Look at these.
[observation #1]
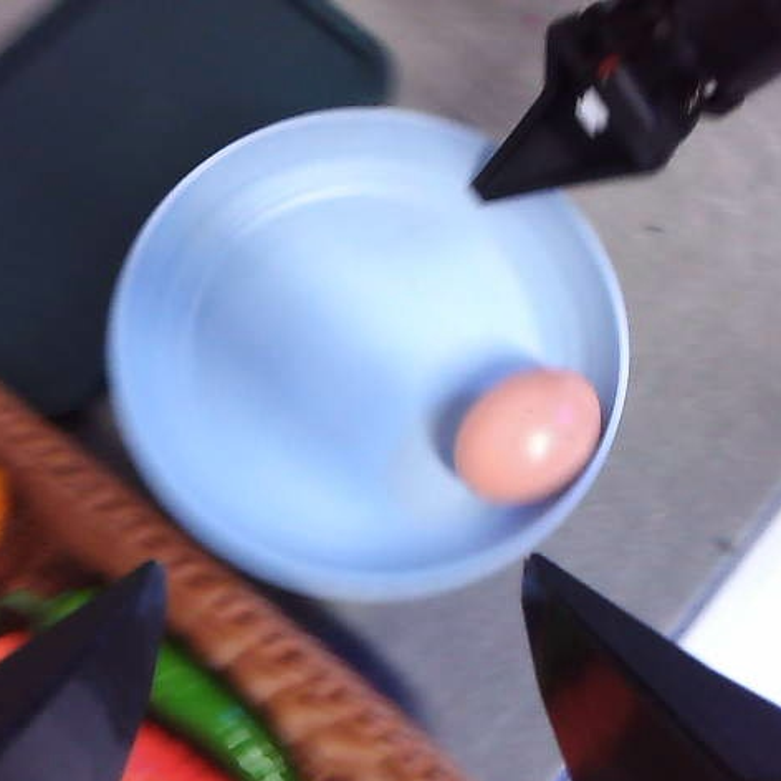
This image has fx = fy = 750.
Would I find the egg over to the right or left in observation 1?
Right.
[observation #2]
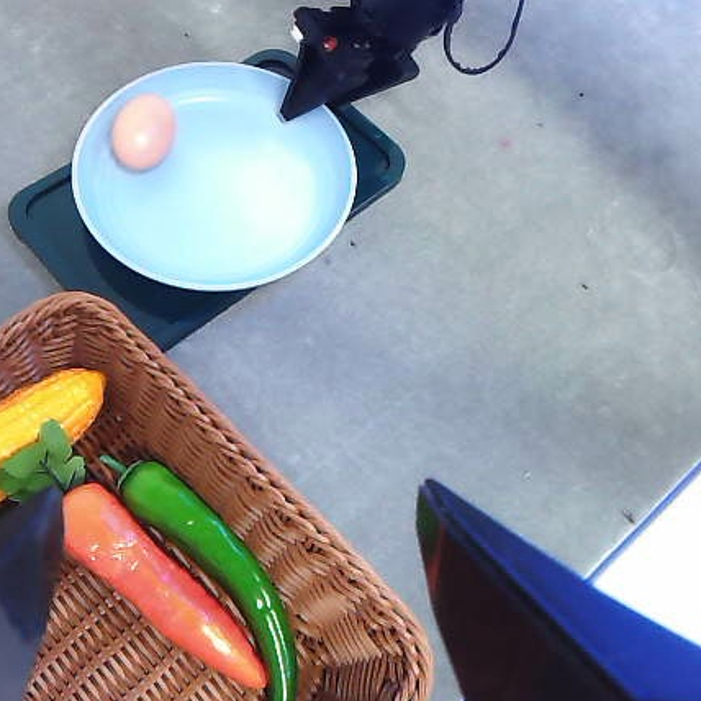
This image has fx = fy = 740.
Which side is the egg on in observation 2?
Left.
